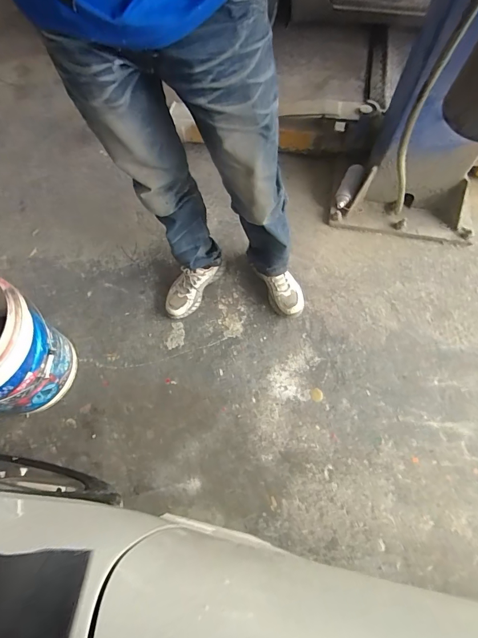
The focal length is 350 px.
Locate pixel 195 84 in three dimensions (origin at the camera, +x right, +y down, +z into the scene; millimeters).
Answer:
(-66, -354, 528)

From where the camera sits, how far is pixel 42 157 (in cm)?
138.4

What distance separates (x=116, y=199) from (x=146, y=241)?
0.23 meters

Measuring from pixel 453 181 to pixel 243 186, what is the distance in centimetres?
81.4

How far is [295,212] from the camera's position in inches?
49.53

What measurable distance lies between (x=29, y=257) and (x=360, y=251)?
1.14m

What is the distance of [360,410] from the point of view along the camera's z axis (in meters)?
1.00

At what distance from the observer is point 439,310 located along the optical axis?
1.10 m

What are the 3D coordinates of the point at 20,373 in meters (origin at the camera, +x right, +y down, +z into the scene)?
(-0.511, 0.128, 0.820)

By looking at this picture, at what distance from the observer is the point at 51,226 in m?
1.27

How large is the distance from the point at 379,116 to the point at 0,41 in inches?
71.16

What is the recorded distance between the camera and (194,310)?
3.710ft

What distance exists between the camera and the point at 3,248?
122.6 cm

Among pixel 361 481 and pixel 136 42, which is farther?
pixel 361 481

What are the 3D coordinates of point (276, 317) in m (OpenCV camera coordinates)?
(0.121, -0.005, 1.113)

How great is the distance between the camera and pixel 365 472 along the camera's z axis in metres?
0.93

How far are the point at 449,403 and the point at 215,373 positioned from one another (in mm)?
673

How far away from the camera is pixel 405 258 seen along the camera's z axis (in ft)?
3.90

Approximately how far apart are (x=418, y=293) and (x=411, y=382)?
0.993ft

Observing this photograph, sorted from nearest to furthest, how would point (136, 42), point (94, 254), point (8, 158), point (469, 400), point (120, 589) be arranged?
point (120, 589) → point (136, 42) → point (469, 400) → point (94, 254) → point (8, 158)

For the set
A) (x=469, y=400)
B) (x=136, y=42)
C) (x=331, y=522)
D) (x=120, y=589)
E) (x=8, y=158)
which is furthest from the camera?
(x=8, y=158)

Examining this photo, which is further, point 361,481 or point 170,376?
point 170,376

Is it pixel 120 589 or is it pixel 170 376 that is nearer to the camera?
pixel 120 589
